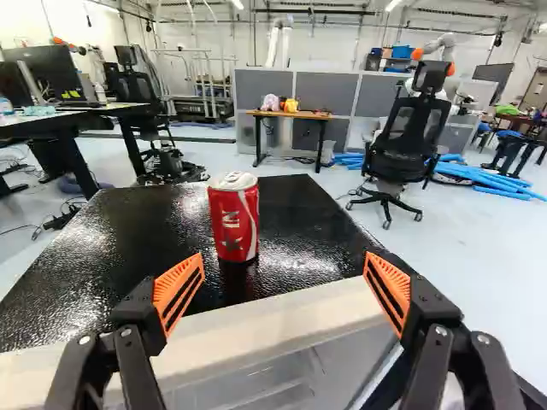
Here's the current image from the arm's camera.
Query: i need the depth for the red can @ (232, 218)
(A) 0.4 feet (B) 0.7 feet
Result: (B) 0.7 feet
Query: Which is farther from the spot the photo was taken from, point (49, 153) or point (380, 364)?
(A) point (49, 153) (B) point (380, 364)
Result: (A) point (49, 153)
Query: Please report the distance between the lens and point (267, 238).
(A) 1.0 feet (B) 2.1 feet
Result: (A) 1.0 feet
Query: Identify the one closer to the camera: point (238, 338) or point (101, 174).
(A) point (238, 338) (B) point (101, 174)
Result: (A) point (238, 338)
